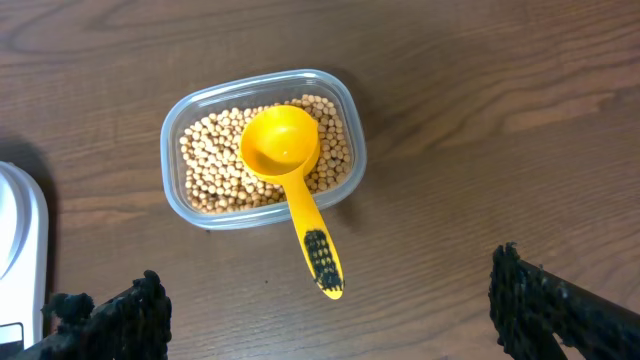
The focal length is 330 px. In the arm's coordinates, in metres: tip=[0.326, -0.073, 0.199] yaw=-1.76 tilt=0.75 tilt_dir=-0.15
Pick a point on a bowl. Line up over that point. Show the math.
Bowl: at (267, 89)
Spot straight below the gripper: (323, 291)
Gap right in the picture ≈ -0.049 m
Gap up in the picture ≈ 0.164 m
Picture right, in the arm's axes = (cos(yaw), sin(yaw)) = (cos(-1.76), sin(-1.76)) = (-0.188, -0.982)
Picture up, in the arm's axes = (-sin(yaw), cos(yaw)) = (0.982, -0.188)
Move = gap right · picture right + gap up · picture up = -0.049 · (-0.188, -0.982) + 0.164 · (0.982, -0.188) = (0.170, 0.017) m
Goal = tip + move = (0.326, -0.073) + (0.170, 0.017) = (0.496, -0.056) m
Length of the move = √(0.170² + 0.017²) = 0.171 m
Lined up already (within 0.02 m)? 0.171 ≥ 0.02, so no
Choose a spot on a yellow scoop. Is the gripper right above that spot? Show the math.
Yellow scoop: at (278, 143)
Spot straight below the gripper: (323, 291)
Gap right in the picture ≈ -0.039 m
Gap up in the picture ≈ 0.121 m
Picture right, in the arm's axes = (cos(yaw), sin(yaw)) = (cos(-1.76), sin(-1.76)) = (-0.188, -0.982)
Picture up, in the arm's axes = (-sin(yaw), cos(yaw)) = (0.982, -0.188)
Move = gap right · picture right + gap up · picture up = -0.039 · (-0.188, -0.982) + 0.121 · (0.982, -0.188) = (0.126, 0.016) m
Goal = tip + move = (0.326, -0.073) + (0.126, 0.016) = (0.452, -0.057) m
Length of the move = √(0.126² + 0.016²) = 0.127 m
Lined up (within 0.02 m)? 0.127 ≥ 0.02, so no
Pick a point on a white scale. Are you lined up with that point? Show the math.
White scale: at (23, 205)
Spot straight below the gripper: (323, 291)
Gap right in the picture ≈ -0.279 m
Gap up in the picture ≈ 0.071 m
Picture right, in the arm's axes = (cos(yaw), sin(yaw)) = (cos(-1.76), sin(-1.76)) = (-0.188, -0.982)
Picture up, in the arm's axes = (-sin(yaw), cos(yaw)) = (0.982, -0.188)
Move = gap right · picture right + gap up · picture up = -0.279 · (-0.188, -0.982) + 0.071 · (0.982, -0.188) = (0.122, 0.261) m
Goal = tip + move = (0.326, -0.073) + (0.122, 0.261) = (0.448, 0.188) m
Length of the move = √(0.122² + 0.261²) = 0.288 m
Lined up (within 0.02 m)? 0.288 ≥ 0.02, so no
